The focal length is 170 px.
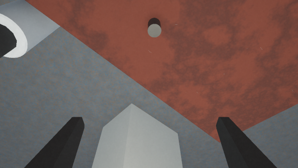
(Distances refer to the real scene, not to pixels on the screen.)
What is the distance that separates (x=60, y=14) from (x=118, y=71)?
1041 mm

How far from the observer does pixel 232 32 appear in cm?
32.8

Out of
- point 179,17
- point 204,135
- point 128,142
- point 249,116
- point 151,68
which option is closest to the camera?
point 179,17

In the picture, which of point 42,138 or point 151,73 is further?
point 42,138

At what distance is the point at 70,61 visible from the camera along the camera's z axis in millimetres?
1302

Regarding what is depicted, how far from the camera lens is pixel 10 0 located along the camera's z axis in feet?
3.45

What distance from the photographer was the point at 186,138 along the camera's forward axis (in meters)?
1.86

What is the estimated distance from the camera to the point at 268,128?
5.717 feet

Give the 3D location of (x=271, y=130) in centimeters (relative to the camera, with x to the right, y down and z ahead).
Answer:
(125.4, 47.5, 175.9)

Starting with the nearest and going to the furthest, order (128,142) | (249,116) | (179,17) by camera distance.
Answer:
(179,17) < (249,116) < (128,142)

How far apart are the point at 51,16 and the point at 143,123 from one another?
1284 millimetres

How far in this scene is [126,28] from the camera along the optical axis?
1.071ft

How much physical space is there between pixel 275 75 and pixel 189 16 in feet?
0.81

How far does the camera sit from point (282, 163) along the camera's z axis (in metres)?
2.14

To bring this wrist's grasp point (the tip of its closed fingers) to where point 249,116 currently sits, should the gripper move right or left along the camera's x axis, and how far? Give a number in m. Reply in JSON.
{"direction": "right", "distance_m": 0.271}

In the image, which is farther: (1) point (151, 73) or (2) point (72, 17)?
(1) point (151, 73)

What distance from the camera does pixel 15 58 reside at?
4.241 feet

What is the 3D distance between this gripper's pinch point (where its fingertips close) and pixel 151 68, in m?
0.26

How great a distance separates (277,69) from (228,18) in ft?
0.57

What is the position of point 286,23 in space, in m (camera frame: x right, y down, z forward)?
(0.255, -0.112, 0.318)

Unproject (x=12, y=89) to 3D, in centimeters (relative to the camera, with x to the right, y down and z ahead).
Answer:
(-117.7, 4.6, 147.2)

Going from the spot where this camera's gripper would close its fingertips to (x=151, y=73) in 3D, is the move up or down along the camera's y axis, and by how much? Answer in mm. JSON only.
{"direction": "up", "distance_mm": 50}

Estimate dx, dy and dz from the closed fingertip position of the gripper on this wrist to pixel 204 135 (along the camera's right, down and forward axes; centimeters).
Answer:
(59.2, 52.6, 170.2)

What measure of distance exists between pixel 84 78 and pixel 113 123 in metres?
0.50

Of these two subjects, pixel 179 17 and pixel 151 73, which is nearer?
pixel 179 17

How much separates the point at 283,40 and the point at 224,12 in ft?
0.46

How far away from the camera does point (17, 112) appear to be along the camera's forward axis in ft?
5.38
